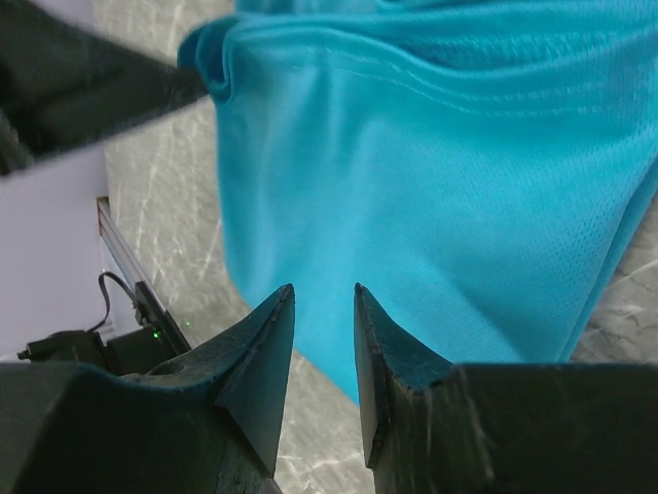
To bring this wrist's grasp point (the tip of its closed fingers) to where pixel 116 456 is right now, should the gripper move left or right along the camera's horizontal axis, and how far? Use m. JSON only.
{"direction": "left", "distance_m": 0.016}

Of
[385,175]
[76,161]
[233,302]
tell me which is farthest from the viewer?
[76,161]

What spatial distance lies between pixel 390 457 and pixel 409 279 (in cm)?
11.3

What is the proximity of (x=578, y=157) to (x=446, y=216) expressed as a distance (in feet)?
0.16

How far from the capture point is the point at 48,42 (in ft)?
0.54

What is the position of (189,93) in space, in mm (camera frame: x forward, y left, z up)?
(189, 69, 71)

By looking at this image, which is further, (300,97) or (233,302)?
(233,302)

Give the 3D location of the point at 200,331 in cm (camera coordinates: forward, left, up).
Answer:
(43.3, 14.6, -9.3)

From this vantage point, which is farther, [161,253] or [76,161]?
[76,161]

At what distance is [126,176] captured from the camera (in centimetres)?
51.5

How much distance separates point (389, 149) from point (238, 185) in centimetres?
12.8

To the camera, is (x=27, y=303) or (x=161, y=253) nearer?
(x=161, y=253)

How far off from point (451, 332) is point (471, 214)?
0.161ft

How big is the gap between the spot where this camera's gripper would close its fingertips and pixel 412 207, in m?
0.05

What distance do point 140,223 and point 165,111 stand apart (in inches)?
14.56

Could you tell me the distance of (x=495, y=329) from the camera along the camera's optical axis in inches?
5.84

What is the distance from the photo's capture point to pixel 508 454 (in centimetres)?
2.9

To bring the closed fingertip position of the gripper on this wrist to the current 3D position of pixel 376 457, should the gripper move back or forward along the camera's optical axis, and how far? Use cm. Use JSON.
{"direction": "back", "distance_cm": 8.6}

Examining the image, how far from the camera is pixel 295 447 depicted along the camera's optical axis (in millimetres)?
324

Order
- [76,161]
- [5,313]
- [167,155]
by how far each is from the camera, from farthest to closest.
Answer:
[5,313] > [76,161] > [167,155]

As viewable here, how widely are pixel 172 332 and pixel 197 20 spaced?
0.35 m

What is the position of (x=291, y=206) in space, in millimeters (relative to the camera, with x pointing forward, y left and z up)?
(226, 26, 22)

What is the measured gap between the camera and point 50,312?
2.383 ft

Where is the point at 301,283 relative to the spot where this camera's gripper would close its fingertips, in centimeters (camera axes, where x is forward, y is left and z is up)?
(8.6, 1.5, -0.4)

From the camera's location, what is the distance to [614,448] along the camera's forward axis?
30 mm

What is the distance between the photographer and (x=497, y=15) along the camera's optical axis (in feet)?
0.38

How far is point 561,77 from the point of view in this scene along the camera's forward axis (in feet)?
0.35
